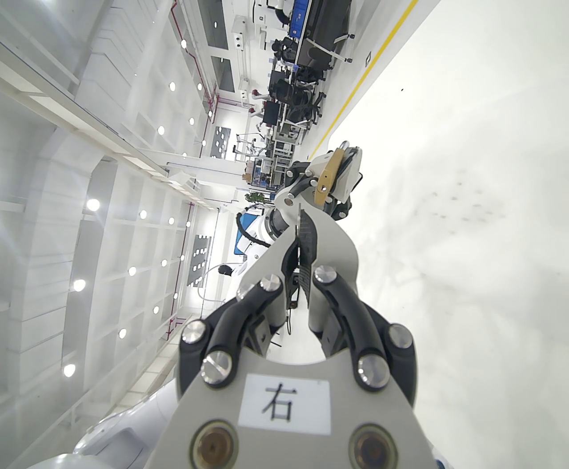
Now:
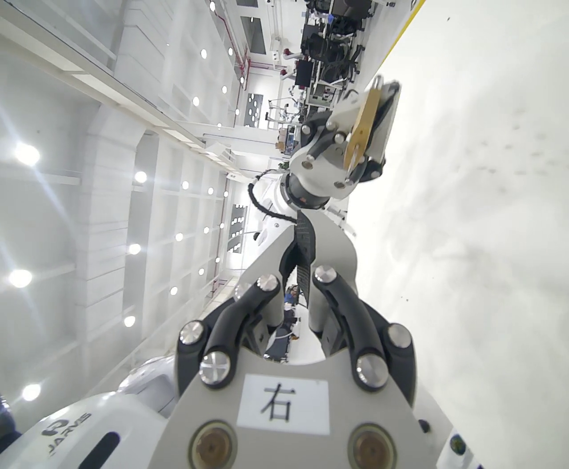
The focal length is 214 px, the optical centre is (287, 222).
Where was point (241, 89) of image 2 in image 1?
[208, 122]
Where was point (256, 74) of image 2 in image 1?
[224, 110]
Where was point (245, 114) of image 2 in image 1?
[211, 146]
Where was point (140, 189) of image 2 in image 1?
[91, 218]
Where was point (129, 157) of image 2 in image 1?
[82, 183]
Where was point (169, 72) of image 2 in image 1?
[135, 101]
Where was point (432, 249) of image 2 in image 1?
[398, 281]
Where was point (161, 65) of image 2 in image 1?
[127, 93]
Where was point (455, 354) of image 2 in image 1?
[428, 378]
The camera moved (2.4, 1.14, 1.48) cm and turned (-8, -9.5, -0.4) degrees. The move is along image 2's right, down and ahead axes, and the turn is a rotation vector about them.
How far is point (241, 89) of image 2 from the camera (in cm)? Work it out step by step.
Same point in image 1: (208, 122)
Lens distortion: small
Corrected for the turn = (208, 122) rotated by (8, 9.5, 0.4) degrees = (243, 88)
Disparity in x = 243 − 241 = 2 px, too small to triangulate
Depth ≈ 612.9 cm
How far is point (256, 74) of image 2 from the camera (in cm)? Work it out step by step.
Same point in image 1: (224, 110)
Lens distortion: small
Corrected for the turn = (224, 110) rotated by (8, 9.5, 0.4) degrees = (258, 73)
Disparity in x = 258 − 256 = 2 px, too small to triangulate
Depth ≈ 604.1 cm
